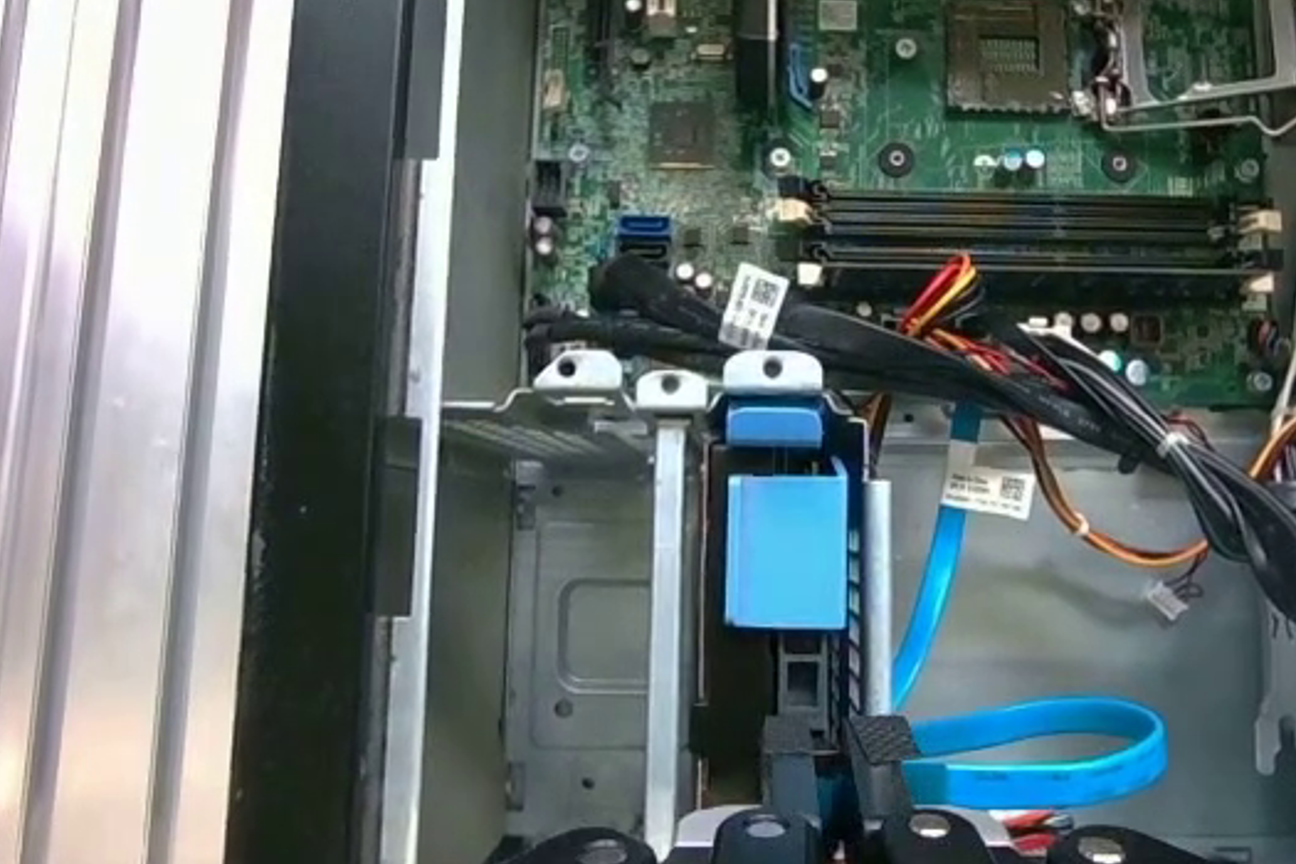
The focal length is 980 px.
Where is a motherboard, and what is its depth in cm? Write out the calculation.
Pixel: (847, 11)
Edge pixels: (539, 95), (1257, 95)
Apparent size = 1257 − 539 = 718 px
Actual size ≈ 23.1 cm
Depth = focal length × actual size ÷ apparent size = 980 × 23.1 ÷ 718 = 31.5 cm
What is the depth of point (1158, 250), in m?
0.314
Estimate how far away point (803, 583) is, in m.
0.169
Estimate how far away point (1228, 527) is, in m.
0.244
